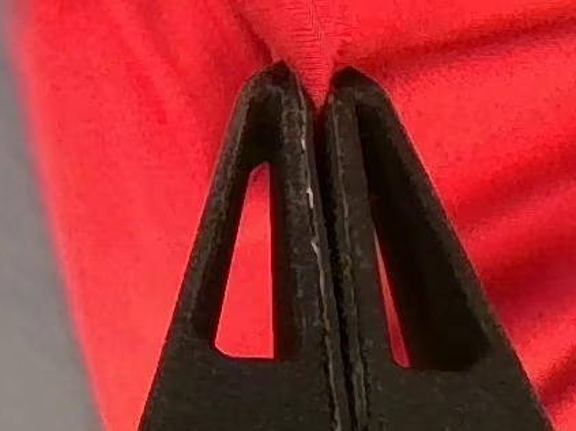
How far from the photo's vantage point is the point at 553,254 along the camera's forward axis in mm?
157

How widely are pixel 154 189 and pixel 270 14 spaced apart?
0.124ft

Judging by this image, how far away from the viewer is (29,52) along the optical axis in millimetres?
151

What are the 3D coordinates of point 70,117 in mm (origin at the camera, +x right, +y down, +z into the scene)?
(-38, -17, 151)

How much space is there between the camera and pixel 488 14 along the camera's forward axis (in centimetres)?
14.0

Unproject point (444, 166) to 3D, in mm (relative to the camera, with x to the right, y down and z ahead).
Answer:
(25, -9, 149)

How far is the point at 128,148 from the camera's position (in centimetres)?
15.0

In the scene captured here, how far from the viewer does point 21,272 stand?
16.7 cm

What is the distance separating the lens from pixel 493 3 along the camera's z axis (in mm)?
138

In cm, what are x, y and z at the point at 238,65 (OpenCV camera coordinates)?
(-0.8, -2.4, 14.2)

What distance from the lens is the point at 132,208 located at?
15.4cm

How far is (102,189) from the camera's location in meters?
0.154

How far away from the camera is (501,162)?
151 millimetres
